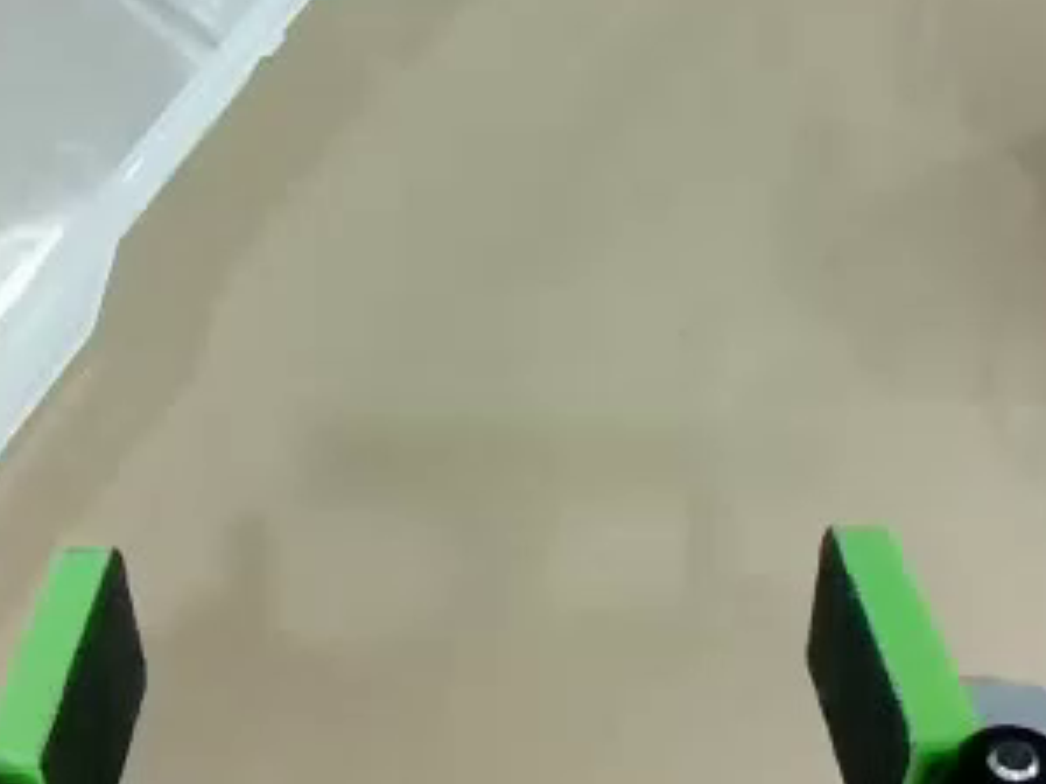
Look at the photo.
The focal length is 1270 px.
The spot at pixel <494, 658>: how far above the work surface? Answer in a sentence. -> It's 0.0 inches up.
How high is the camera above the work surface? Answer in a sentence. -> It's 10.3 inches up.
